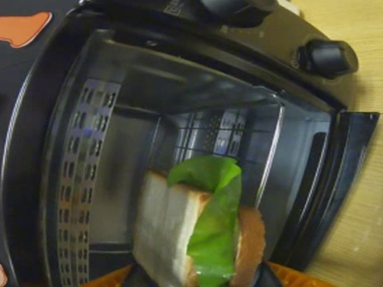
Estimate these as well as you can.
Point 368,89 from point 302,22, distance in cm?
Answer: 8.7
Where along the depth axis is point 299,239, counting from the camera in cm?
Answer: 16.0
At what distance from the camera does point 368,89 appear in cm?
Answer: 16.2
